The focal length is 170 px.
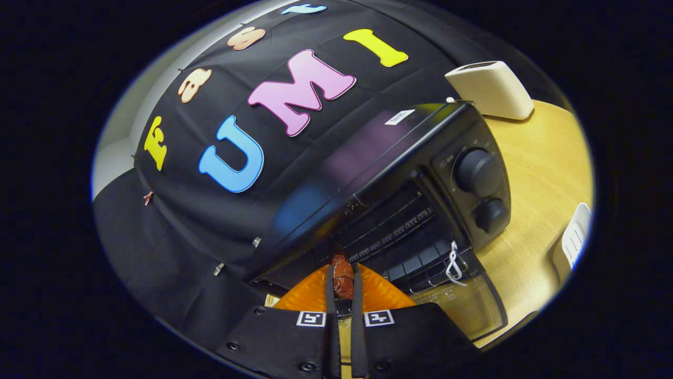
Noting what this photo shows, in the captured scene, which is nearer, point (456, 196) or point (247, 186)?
point (456, 196)

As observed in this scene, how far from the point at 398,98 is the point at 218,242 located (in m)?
1.145

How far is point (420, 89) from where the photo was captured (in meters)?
0.496

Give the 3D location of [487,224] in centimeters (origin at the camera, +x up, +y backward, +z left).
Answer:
(-3.1, -11.9, -14.0)

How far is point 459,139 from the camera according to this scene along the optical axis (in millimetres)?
93

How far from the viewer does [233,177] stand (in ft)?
2.096

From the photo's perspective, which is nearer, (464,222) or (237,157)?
(464,222)

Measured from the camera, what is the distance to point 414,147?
99mm

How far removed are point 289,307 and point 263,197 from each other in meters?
0.692

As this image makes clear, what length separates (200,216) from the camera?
0.671m

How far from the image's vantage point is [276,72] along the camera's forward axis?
1.517 feet

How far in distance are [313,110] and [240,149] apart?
34.6cm

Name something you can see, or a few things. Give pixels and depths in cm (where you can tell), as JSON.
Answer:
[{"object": "wooden table", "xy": [547, 168]}, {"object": "wire rack", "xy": [399, 226]}, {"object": "black toaster oven", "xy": [399, 173], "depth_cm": 10.6}, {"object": "black cloth wall", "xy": [210, 221], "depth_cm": 68.5}, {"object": "cream-white toaster", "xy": [491, 89]}, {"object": "white cord", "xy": [454, 266]}]

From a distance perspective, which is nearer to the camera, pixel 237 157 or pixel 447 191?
pixel 447 191

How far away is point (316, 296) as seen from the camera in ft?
0.267

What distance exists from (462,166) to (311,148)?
1.899ft

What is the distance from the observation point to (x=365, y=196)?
0.113 metres

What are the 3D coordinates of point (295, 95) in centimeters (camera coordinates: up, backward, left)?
(42.7, -51.8, 16.9)
